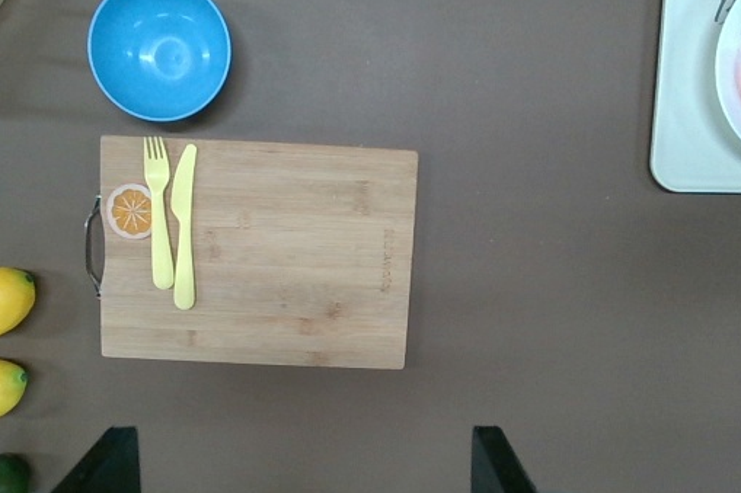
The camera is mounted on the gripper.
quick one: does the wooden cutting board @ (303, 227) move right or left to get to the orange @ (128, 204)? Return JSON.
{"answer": "left"}
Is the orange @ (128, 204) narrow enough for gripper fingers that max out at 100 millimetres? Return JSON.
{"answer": true}
